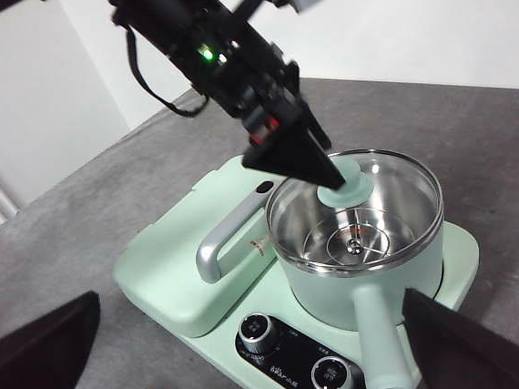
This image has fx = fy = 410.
[request] What's the range from the camera to the pot seen at column 357, row 251, in metres? Number only.
[reply] 0.379
[request] Is the tool tip left of the pot seen at column 357, row 251? Reply YES or NO.
[reply] YES
